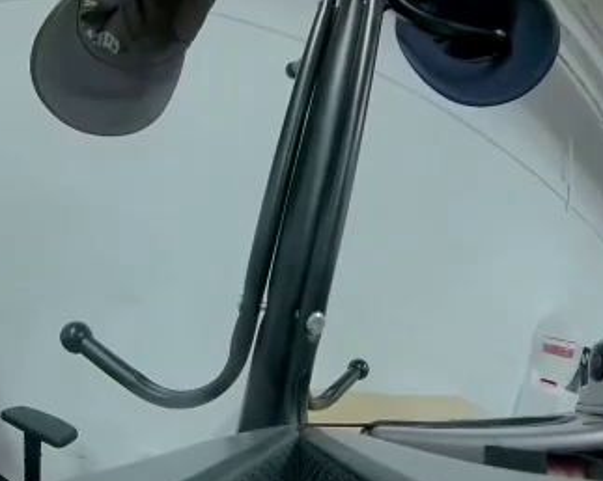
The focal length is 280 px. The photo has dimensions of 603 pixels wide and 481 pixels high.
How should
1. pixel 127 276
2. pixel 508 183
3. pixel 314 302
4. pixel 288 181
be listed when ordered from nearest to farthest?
1. pixel 314 302
2. pixel 288 181
3. pixel 127 276
4. pixel 508 183

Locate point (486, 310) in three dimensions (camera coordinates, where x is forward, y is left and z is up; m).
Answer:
(1.345, -1.008, -0.348)

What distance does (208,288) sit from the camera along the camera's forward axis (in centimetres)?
94.2

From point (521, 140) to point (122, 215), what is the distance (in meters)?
2.25

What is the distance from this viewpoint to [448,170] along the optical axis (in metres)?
1.34

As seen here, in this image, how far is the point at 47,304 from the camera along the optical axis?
771mm

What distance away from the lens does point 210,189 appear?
0.99 metres

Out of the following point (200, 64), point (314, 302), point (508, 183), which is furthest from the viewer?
point (508, 183)

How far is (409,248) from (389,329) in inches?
14.46

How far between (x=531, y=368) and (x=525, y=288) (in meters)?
0.54

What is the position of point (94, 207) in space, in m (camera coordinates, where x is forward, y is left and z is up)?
(0.860, 0.712, 0.137)

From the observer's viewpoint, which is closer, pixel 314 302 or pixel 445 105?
pixel 314 302

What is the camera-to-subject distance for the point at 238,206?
3.306ft

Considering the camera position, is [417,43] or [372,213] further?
[372,213]

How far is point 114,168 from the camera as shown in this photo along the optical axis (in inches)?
35.24

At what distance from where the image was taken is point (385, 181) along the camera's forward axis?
1.22 metres

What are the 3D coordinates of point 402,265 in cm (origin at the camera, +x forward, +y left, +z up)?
(119.8, -44.1, -10.2)

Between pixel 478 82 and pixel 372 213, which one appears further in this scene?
pixel 372 213

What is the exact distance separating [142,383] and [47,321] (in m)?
1.02

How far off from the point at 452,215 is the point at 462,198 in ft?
0.40

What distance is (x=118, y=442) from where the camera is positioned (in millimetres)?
769

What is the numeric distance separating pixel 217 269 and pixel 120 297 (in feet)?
1.16

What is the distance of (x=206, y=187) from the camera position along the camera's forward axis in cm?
98.2
